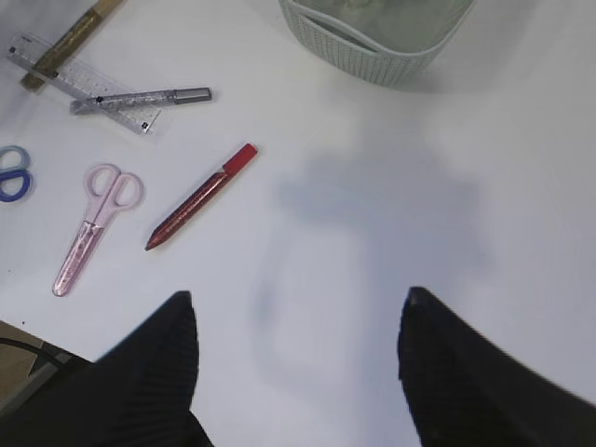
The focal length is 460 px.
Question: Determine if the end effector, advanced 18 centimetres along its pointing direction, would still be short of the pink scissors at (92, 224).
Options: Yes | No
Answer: Yes

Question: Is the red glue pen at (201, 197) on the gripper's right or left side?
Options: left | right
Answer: left

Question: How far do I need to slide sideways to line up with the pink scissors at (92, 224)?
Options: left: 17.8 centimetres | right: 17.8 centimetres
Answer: left: 17.8 centimetres

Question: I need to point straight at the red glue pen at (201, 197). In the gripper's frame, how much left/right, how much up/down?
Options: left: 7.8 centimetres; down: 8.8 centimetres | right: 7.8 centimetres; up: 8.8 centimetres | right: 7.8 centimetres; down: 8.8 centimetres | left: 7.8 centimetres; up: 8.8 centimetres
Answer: left: 7.8 centimetres; down: 8.8 centimetres

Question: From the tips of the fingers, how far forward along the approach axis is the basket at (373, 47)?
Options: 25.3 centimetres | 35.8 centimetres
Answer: 25.3 centimetres

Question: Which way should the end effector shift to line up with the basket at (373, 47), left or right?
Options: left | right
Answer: right

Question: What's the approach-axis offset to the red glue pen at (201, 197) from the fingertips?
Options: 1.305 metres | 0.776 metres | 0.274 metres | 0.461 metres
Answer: 0.274 metres

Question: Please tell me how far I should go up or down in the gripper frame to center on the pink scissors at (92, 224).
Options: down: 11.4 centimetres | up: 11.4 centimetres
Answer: down: 11.4 centimetres

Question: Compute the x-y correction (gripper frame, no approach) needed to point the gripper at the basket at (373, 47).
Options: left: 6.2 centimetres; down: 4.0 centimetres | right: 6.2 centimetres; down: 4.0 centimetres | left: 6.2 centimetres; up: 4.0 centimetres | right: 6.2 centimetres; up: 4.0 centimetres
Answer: right: 6.2 centimetres; up: 4.0 centimetres

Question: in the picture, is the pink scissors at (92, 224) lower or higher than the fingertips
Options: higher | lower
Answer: higher

